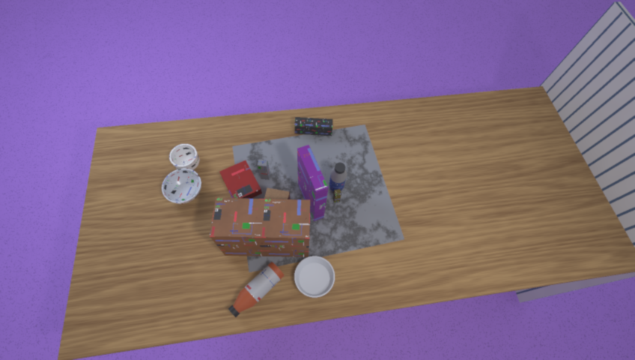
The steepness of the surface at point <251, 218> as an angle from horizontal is 0°.
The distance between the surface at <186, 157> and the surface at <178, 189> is 10.8 centimetres.
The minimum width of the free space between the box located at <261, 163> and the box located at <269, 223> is 14.2 centimetres.
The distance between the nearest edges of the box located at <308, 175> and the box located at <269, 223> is 1.5 centimetres.
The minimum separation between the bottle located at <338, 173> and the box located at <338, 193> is 1.0 centimetres.
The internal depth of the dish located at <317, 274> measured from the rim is 2.8 centimetres.
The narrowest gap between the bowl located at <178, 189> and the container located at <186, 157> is 0.9 centimetres.
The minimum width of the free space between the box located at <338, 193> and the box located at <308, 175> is 4.7 centimetres.
